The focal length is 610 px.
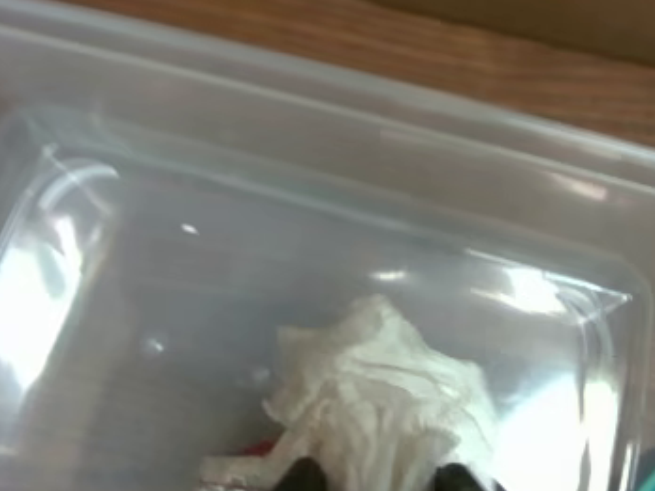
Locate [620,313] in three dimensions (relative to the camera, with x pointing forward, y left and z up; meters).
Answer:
(0.266, -0.133, -0.031)

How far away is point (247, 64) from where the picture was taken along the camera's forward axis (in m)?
0.207

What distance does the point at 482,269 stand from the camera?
0.907ft

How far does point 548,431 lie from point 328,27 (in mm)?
231

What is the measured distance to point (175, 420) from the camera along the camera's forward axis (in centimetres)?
27.1

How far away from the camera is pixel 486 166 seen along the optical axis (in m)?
0.210

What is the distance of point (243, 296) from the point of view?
0.284m

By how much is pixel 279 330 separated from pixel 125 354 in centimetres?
7.0

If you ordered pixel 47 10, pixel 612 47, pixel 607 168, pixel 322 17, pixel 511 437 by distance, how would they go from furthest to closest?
pixel 322 17 > pixel 612 47 > pixel 511 437 > pixel 47 10 > pixel 607 168

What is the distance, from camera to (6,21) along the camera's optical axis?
0.722 feet

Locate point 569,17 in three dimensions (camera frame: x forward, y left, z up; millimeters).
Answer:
(294, -119, 112)

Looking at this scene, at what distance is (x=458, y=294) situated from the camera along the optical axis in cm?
27.4

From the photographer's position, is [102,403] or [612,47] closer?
[102,403]

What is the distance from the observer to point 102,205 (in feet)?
0.987

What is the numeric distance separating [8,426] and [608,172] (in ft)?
0.873

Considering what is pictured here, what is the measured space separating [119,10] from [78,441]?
0.224m

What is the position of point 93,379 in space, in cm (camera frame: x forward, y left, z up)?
(27.9, 10.3, -6.0)

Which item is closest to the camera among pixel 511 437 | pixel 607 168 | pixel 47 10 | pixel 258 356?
pixel 607 168

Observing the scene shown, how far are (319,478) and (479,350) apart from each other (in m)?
0.194

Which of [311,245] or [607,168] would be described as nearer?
[607,168]

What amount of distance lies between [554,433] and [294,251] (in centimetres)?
14.1

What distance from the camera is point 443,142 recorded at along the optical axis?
205mm

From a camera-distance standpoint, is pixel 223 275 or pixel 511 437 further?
pixel 223 275
